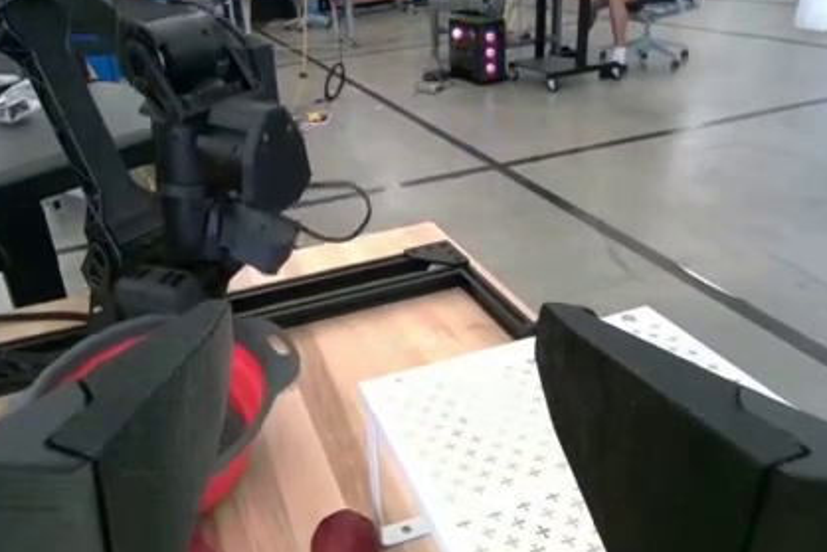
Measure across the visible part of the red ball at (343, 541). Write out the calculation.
Physical size ≈ 4.5 cm
Edges: (311, 541), (378, 541)
Size in the image = 378 − 311 = 67 px
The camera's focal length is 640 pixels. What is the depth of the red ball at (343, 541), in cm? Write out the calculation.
Distance = focal length × physical size / size in the image = 640 × 4.5 / 67 = 43.0 cm
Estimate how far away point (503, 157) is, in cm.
352.1
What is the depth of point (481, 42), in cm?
469.9
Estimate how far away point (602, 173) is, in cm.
320.3
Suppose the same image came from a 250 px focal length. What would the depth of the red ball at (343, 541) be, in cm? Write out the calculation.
Distance = focal length × physical size / size in the image = 250 × 4.5 / 67 = 16.8 cm
